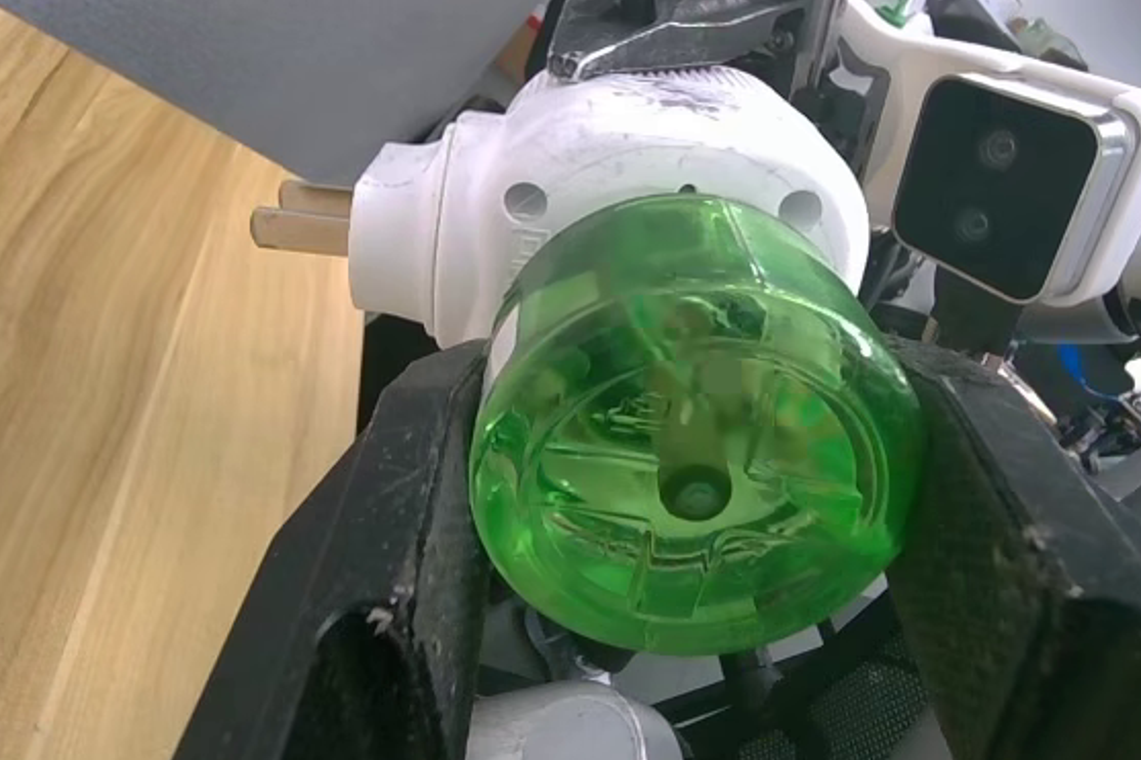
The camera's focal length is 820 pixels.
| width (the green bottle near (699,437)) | 4.0 cm |
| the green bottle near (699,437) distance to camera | 7.4 cm |
